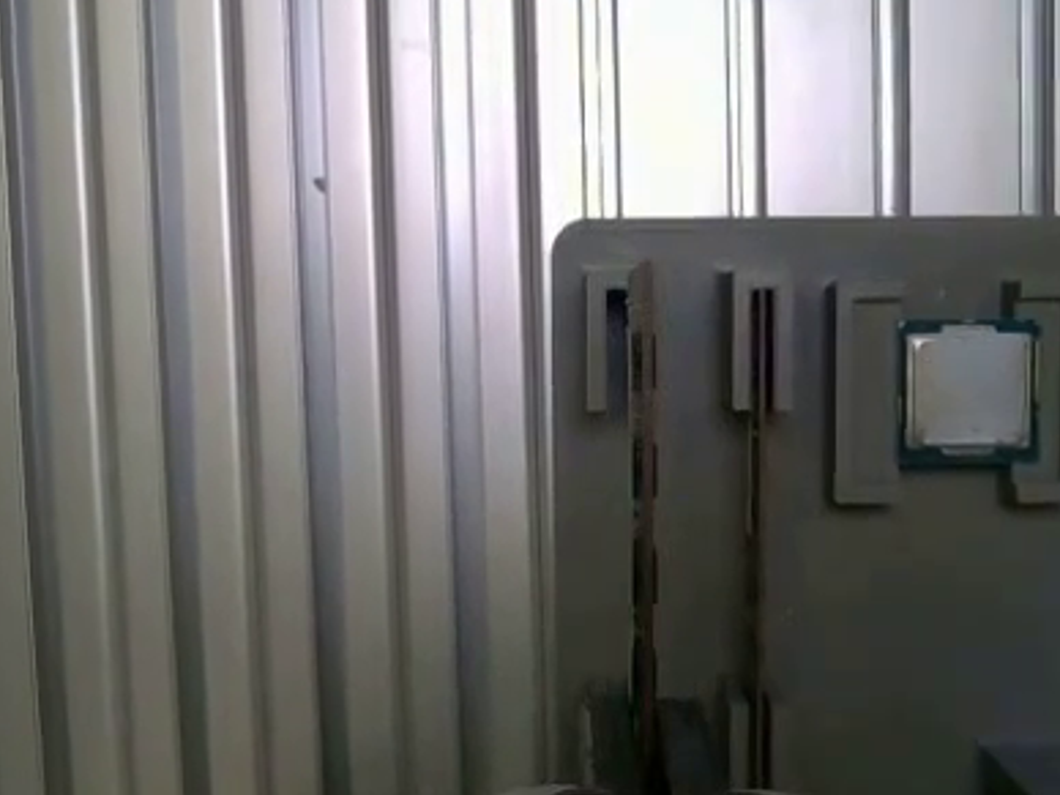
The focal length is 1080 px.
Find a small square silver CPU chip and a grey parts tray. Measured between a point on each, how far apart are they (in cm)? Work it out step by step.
Small square silver CPU chip: at (965, 370), depth ≈ 27.4 cm
Grey parts tray: at (954, 616), depth ≈ 29.0 cm
Offset across the image ≈ 6.6 cm
Depth offset = 29.0 − 27.4 = 1.6 cm
Distance = √(offset across the image² + depth offset²) = √(6.6² + 1.6²) = 6.8 cm
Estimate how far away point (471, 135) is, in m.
0.292
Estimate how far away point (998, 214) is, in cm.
28.6
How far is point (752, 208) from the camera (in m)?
0.290
